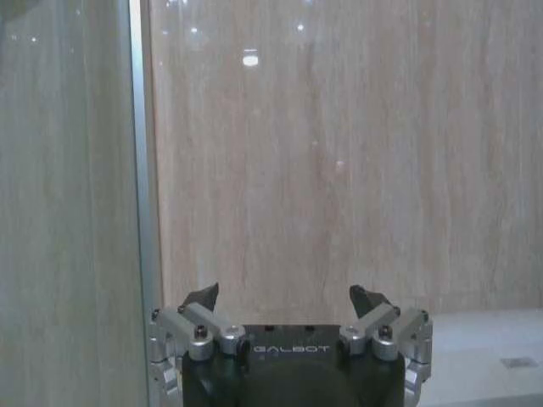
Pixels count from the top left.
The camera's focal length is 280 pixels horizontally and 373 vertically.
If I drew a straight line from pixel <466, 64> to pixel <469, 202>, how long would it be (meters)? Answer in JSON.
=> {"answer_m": 0.235}
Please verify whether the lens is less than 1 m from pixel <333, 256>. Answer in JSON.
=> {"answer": true}
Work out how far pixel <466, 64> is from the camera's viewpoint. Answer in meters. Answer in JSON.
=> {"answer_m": 0.610}
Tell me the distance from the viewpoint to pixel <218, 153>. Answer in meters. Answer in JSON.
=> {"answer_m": 0.620}
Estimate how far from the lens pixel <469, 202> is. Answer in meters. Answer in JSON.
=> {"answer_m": 0.622}
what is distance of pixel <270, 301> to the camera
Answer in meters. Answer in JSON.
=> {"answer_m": 0.615}
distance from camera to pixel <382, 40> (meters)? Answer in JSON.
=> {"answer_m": 0.625}
